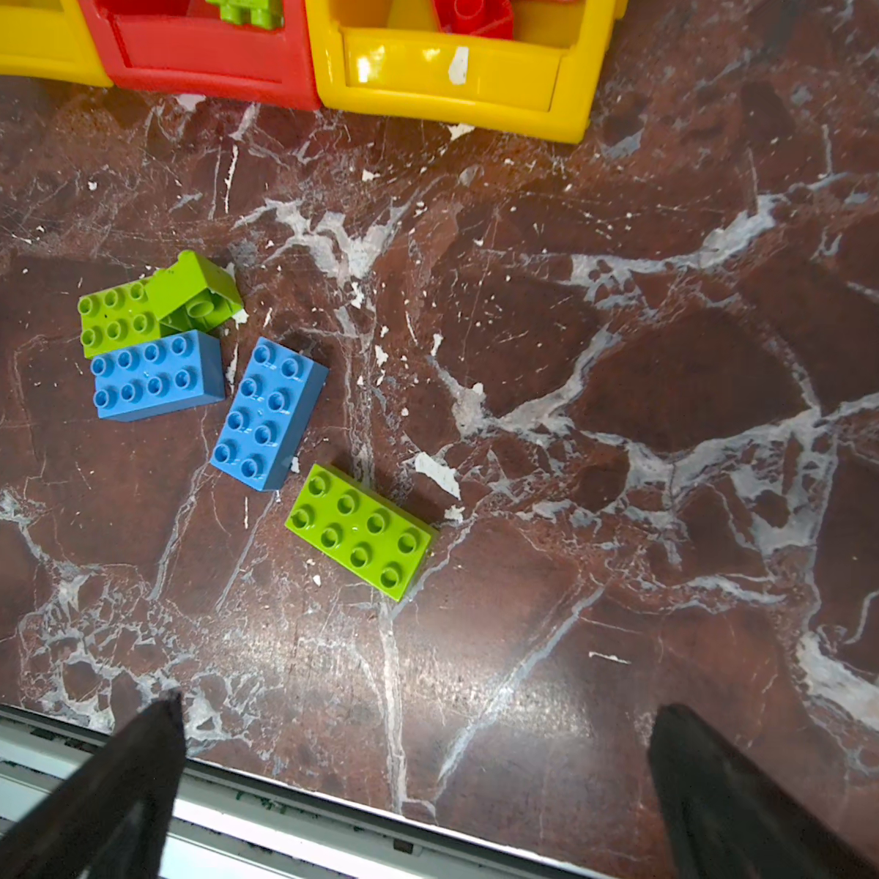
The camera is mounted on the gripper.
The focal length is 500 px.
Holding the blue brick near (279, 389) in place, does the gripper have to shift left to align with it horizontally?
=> Yes
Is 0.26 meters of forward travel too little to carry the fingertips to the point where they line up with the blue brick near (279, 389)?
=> No
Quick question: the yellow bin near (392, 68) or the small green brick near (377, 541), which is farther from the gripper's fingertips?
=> yellow bin
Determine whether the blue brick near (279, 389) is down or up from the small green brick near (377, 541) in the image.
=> up
